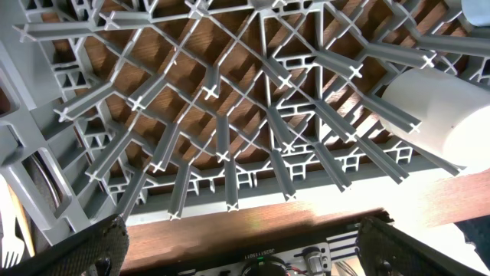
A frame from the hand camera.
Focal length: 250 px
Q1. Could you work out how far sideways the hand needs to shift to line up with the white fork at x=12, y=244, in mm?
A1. 310 mm left to line up with the white fork at x=12, y=244.

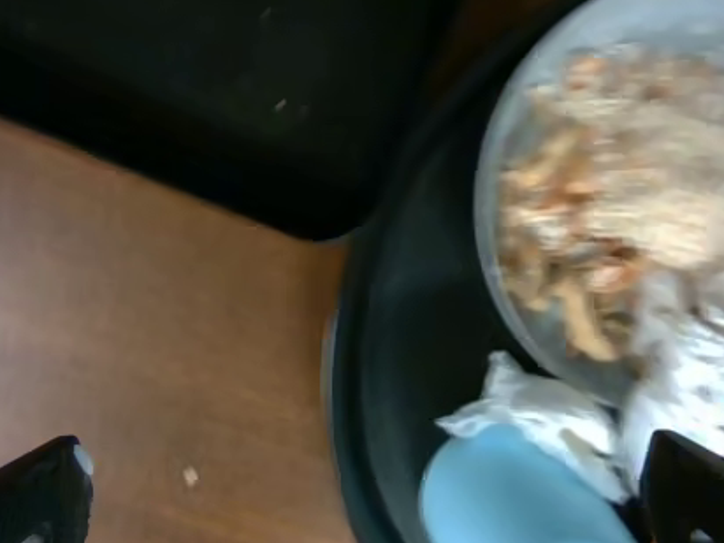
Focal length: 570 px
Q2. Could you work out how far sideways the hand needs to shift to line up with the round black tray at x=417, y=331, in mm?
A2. 21 mm right to line up with the round black tray at x=417, y=331.

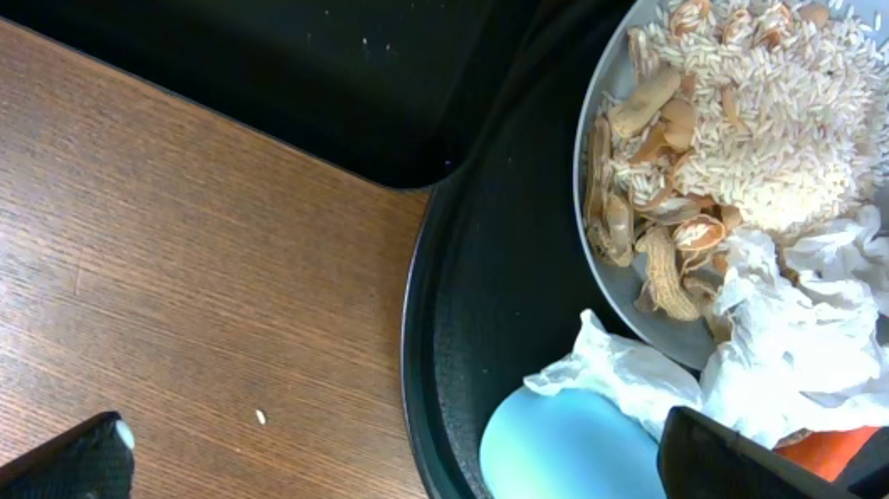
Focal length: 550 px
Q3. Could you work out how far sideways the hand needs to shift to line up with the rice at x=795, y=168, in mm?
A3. 155 mm right to line up with the rice at x=795, y=168.

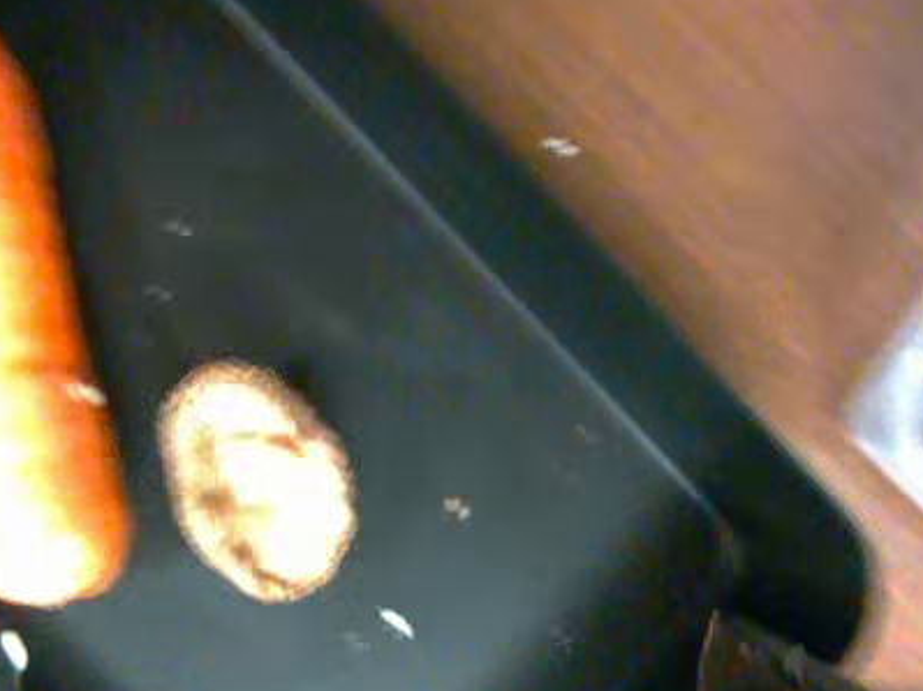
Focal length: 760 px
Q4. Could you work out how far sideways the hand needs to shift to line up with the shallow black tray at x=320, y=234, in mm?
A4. 11 mm left to line up with the shallow black tray at x=320, y=234.

